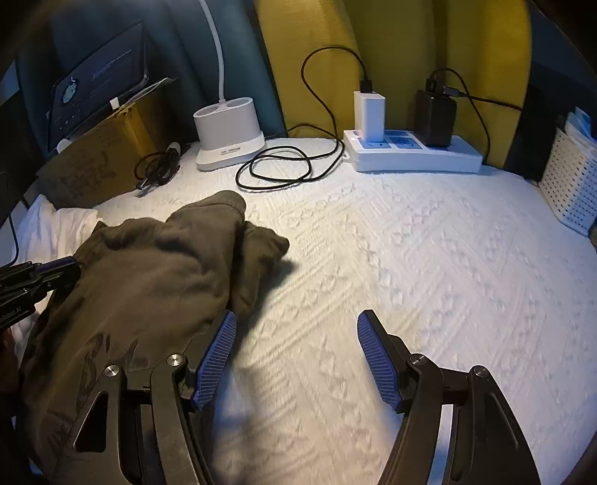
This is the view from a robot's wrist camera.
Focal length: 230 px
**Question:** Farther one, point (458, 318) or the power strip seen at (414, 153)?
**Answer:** the power strip seen at (414, 153)

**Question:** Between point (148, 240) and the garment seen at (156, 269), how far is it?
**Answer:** ~2.3 inches

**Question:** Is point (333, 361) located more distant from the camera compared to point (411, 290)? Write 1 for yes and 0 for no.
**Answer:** 0

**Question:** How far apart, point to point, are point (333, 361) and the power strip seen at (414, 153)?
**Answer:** ~9.0 inches

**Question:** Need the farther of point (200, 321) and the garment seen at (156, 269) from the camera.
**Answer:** the garment seen at (156, 269)

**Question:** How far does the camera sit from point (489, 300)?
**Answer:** ~5.0 inches

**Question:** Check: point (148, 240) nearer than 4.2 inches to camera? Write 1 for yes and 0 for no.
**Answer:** 0

